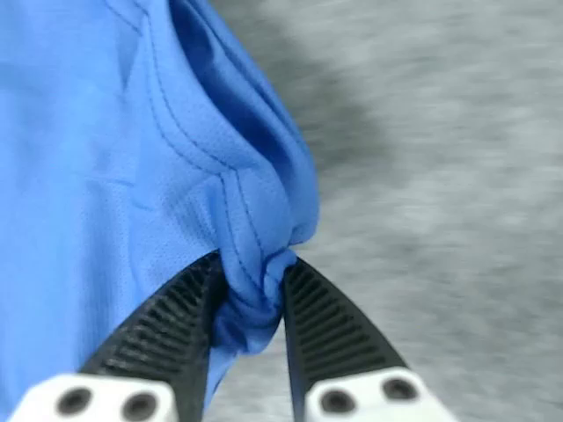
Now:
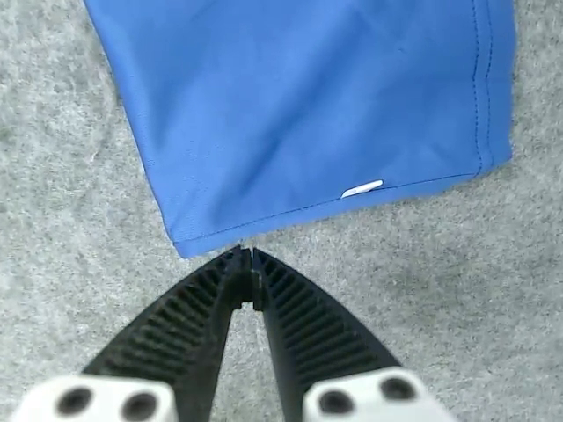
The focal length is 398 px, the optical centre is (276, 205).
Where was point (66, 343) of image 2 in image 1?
out of view
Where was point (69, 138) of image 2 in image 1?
hidden
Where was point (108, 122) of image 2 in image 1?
hidden
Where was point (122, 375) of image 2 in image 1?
on the gripper
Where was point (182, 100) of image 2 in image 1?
hidden
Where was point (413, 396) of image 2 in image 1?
on the gripper
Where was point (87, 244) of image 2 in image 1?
out of view
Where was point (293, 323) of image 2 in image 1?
on the gripper
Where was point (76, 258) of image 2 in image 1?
out of view
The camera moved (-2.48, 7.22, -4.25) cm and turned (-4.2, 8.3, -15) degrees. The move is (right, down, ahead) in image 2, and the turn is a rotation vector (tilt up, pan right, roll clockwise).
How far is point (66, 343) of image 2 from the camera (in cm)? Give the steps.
Same point in image 1: out of view, so can't triangulate
Depth by eye ≈ 25.2 cm
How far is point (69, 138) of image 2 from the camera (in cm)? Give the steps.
Same point in image 1: hidden, so can't triangulate
Depth by eye ≈ 21.2 cm
